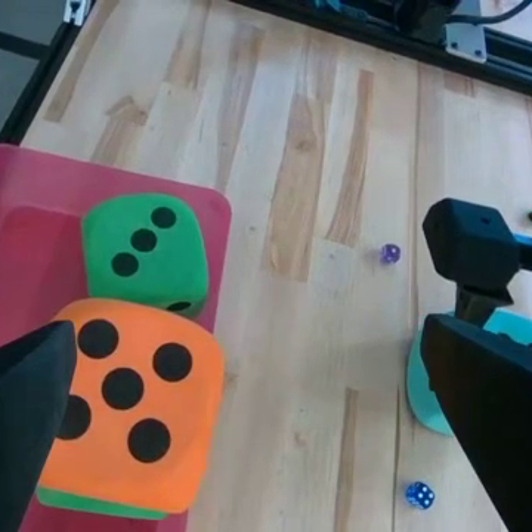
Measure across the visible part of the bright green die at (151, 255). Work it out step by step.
Physical span ≈ 7.7 cm
Edges: (85, 260), (204, 252)
Span in pixels = √((204 − 85)² + (260 − 252)²) = 119 px
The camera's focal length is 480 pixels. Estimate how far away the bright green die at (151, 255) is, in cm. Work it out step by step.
Depth = focal length × physical span / span in pixels = 480 × 7.7 / 119 = 31.1 cm
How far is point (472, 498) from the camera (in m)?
0.36
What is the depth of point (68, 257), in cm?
38.5
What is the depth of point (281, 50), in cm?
53.4
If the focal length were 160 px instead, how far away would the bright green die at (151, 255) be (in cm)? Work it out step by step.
Depth = focal length × physical span / span in pixels = 160 × 7.7 / 119 = 10.4 cm
